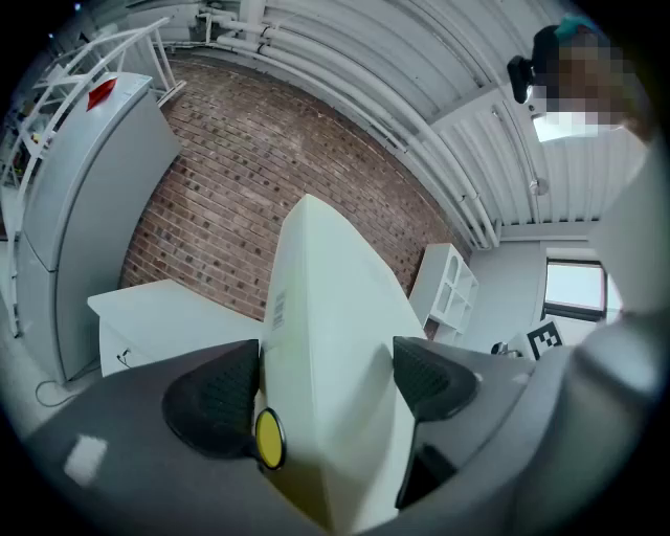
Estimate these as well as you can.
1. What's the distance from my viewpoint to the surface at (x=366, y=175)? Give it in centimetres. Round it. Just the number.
122
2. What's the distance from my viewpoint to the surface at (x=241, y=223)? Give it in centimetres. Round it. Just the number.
88
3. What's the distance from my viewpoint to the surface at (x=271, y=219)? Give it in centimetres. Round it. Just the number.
95
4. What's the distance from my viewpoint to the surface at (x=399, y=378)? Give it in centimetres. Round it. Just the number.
8
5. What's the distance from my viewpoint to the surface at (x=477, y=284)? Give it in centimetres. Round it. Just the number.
159
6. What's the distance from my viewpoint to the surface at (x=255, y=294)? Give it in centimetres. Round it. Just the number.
93
